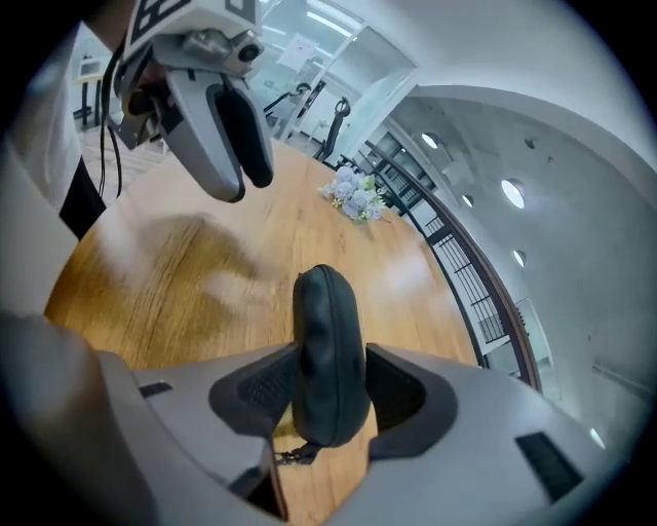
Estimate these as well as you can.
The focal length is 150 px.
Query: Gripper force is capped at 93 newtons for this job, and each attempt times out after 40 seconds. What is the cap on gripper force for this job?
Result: 93 newtons
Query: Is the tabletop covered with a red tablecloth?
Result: No, the wooden tabletop is bare.
Query: how far away is the spot at pixel (225, 196) from the camera in this shot
[centimeters]
Result: about 8.0 centimetres
Query: Please tell me the depth of the case at (325, 350) as seen from the camera. [centimeters]
Result: about 10.9 centimetres
Query: Which has the larger distance to the camera, the spot at pixel (339, 258) or the spot at pixel (356, 373)?
Result: the spot at pixel (339, 258)
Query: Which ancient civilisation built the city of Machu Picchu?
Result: The Inca
Query: Who's farther from the camera here, the spot at pixel (288, 197) or the spot at pixel (200, 181)?
Result: the spot at pixel (288, 197)
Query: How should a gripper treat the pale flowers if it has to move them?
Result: Hold them lightly by the stems so the delicate petals aren't crushed.
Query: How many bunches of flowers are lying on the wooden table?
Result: There is one bunch of flowers on the table.
